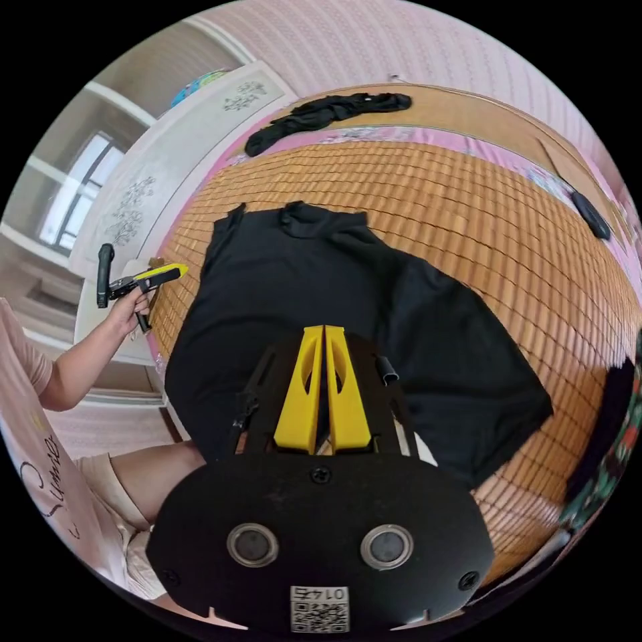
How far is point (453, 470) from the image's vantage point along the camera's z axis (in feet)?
0.507

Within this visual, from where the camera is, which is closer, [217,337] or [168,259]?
[217,337]

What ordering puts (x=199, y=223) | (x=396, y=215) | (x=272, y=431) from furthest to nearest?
1. (x=199, y=223)
2. (x=396, y=215)
3. (x=272, y=431)

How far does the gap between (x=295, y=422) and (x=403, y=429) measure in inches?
1.61

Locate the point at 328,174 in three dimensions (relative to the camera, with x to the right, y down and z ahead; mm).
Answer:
(23, -361, 358)

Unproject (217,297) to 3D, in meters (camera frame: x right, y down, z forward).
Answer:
(-0.224, -0.066, 0.376)

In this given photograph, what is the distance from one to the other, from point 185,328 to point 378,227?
1.588 feet

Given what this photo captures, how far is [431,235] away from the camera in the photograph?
0.235m

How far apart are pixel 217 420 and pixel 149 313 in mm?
604

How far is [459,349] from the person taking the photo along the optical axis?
0.190 meters

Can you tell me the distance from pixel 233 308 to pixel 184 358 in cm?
20.6

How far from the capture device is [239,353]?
0.319m

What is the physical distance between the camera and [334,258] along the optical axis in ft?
0.941

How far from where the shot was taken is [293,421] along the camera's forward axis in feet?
0.210

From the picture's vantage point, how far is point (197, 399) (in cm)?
35.3

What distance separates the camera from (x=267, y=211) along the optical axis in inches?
15.38

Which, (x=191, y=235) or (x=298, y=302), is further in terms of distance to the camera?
(x=191, y=235)

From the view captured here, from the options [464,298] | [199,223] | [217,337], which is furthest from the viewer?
[199,223]

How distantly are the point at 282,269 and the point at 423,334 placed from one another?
0.829ft

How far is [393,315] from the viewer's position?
8.95 inches

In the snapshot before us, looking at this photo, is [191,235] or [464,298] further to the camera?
[191,235]

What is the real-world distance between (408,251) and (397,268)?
0.050 m

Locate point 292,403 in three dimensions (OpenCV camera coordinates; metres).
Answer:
(-0.010, 0.030, 0.071)
